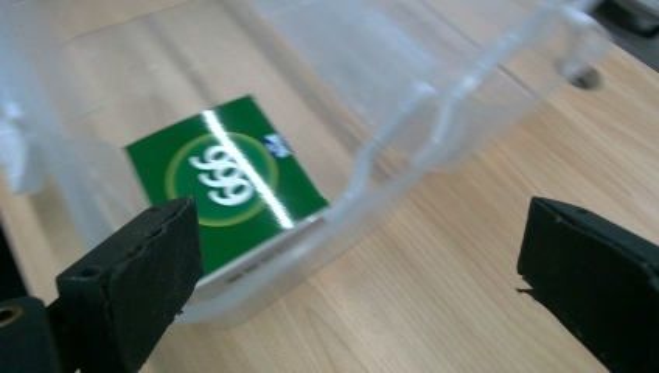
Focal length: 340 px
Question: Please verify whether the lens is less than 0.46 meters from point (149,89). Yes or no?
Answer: yes

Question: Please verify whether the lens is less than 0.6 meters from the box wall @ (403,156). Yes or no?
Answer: yes

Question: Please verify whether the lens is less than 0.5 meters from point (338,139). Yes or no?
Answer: yes

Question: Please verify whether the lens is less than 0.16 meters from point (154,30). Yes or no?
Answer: no

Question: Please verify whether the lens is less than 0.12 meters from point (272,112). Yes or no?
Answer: no

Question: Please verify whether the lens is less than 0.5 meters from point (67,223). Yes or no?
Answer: yes

